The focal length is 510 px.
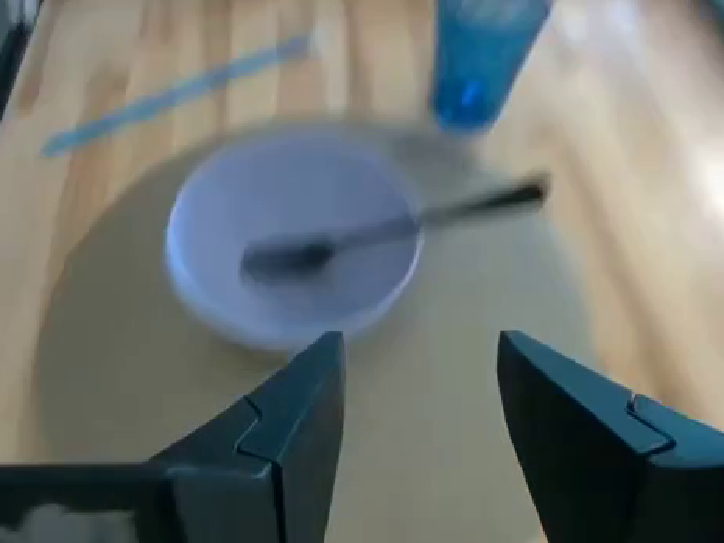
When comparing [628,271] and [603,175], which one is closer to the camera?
[628,271]

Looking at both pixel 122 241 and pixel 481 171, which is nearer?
pixel 122 241

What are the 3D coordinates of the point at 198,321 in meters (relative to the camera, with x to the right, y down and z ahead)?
(-0.111, 0.034, 0.353)

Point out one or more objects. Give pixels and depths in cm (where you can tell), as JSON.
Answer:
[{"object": "bowl", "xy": [291, 190], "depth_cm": 35.4}, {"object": "mat", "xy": [489, 330]}]

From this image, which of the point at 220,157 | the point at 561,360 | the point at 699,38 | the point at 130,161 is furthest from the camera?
the point at 699,38

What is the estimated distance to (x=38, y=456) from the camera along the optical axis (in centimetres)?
31.3

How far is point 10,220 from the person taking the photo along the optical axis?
0.390 metres

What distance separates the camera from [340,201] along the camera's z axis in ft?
1.151

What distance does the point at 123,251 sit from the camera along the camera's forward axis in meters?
0.379

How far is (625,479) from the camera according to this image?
6.2cm

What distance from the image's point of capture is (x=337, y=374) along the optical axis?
0.089 m

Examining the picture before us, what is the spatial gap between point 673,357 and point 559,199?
14.9cm

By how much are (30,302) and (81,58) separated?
0.834 feet

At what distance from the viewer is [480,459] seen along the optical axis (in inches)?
12.50

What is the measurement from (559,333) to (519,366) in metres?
0.289

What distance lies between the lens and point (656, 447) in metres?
0.060

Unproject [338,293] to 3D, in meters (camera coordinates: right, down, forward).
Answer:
(-0.015, 0.015, 0.346)

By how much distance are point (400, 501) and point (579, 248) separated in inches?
9.22
